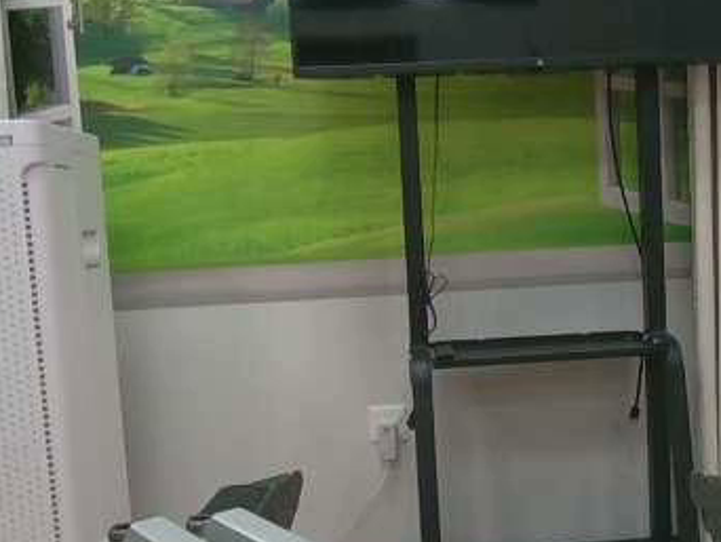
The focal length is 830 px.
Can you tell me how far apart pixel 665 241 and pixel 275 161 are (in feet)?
2.993

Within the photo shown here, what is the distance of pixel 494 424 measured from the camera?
75.37 inches

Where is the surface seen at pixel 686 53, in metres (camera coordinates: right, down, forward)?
(0.645, -0.431, 1.584)

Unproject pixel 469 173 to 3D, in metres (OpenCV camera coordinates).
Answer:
(0.251, -0.220, 1.881)

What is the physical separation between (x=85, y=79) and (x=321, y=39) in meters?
0.629

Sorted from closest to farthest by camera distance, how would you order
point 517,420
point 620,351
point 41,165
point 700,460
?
point 41,165 → point 620,351 → point 700,460 → point 517,420

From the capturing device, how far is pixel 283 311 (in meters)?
1.946

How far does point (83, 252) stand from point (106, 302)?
0.474ft

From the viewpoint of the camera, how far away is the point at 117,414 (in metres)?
1.712

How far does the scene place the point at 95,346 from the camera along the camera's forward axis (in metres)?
1.637

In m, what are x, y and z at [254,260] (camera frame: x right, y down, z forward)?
(-0.239, -0.022, 1.944)

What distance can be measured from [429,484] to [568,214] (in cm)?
69.3

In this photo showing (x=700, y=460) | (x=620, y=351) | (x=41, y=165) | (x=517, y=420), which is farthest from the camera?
(x=517, y=420)

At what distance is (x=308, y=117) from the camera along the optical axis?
190.9cm

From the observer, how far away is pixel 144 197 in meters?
1.958

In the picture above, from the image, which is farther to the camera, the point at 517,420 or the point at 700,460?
the point at 517,420

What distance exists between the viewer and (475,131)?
6.145 feet

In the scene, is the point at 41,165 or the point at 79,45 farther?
the point at 79,45

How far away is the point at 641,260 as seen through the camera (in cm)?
176.7

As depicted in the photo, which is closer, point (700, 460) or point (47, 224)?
point (47, 224)

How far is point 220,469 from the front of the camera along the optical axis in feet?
6.516

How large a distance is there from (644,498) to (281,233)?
1062mm

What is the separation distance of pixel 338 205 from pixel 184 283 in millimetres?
399
